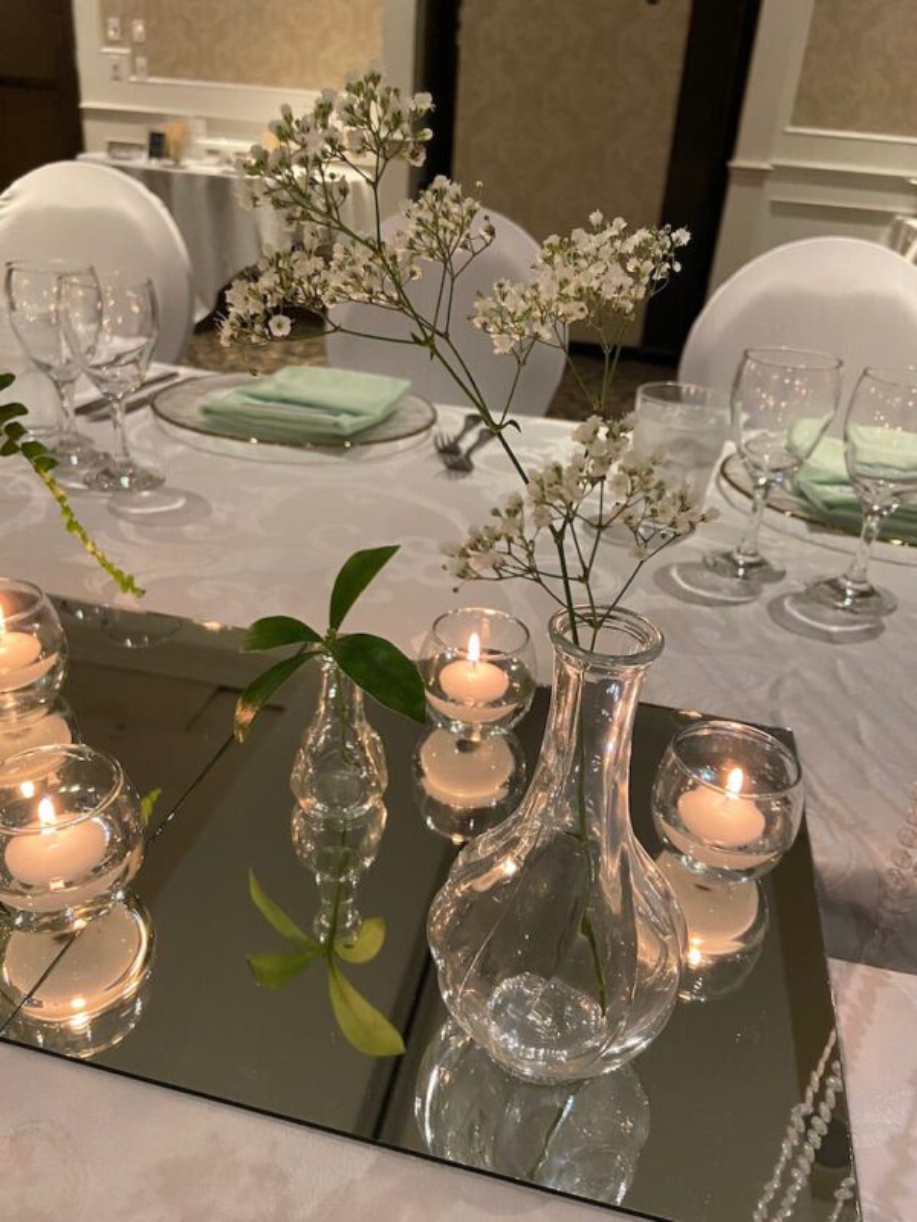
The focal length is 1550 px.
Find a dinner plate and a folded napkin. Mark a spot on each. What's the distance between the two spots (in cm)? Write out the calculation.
Dinner plate: pixel (274, 449), depth ~ 168.3 cm
Folded napkin: pixel (307, 404), depth ~ 170.6 cm
Offset in the image plane ~ 6.3 cm
Depth offset = 170.6 - 168.3 = 2.3 cm
Distance = sqrt(offset in the image plane**2 + depth offset**2) = sqrt(6.3**2 + 2.3**2) = 6.7 cm
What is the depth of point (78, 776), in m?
1.143
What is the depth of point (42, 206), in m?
2.255
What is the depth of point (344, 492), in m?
1.596
